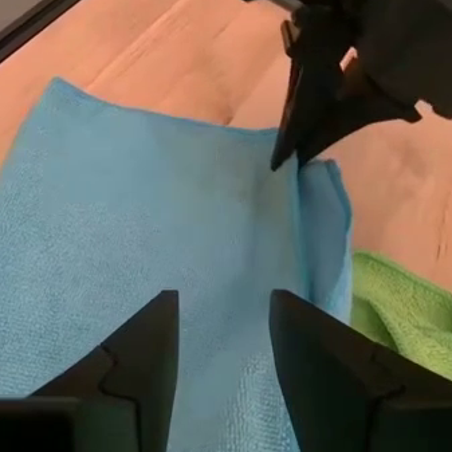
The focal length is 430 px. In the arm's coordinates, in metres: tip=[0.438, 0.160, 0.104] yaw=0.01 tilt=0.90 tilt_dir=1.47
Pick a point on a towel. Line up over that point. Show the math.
Towel: pixel (441, 345)
Going straight down, the gripper lands at: (178, 391)
Error right in the picture ~ 0.126 m
Error up in the picture ~ 0.020 m
Picture right, in the arm's axes = (cos(yaw), sin(yaw)) = (cos(0.01), sin(0.01)) = (1.000, 0.010)
Picture up, in the arm's axes = (-sin(yaw), cos(yaw)) = (-0.010, 1.000)
Move = error right * picture right + error up * picture up = 0.126 * (1.000, 0.010) + 0.020 * (-0.010, 1.000) = (0.126, 0.021) m
New position = tip + move = (0.438, 0.160) + (0.126, 0.021) = (0.564, 0.181) m
Distance to move = sqrt(0.126**2 + 0.021**2) = 0.128 m
Lined up before moving (within 0.02 m)? 0.128 >= 0.02, so no
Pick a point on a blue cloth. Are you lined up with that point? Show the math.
Blue cloth: pixel (144, 207)
Going straight down, the gripper lands at: (178, 391)
Error right in the picture ~ -0.022 m
Error up in the picture ~ 0.099 m
Picture right, in the arm's axes = (cos(yaw), sin(yaw)) = (cos(0.01), sin(0.01)) = (1.000, 0.010)
Picture up, in the arm's axes = (-sin(yaw), cos(yaw)) = (-0.010, 1.000)
Move = error right * picture right + error up * picture up = -0.022 * (1.000, 0.010) + 0.099 * (-0.010, 1.000) = (-0.023, 0.099) m
New position = tip + move = (0.438, 0.160) + (-0.023, 0.099) = (0.415, 0.259) m
Distance to move = sqrt((-0.023)**2 + 0.099**2) = 0.102 m
Lined up (within 0.02 m)? 0.102 >= 0.02, so no
